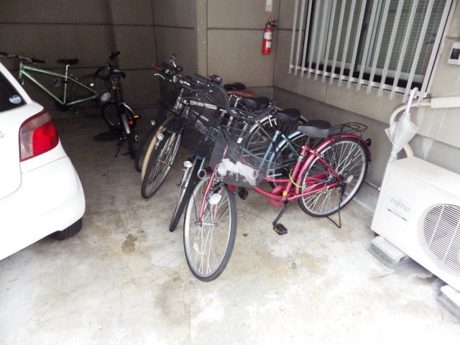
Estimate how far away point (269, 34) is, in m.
3.213
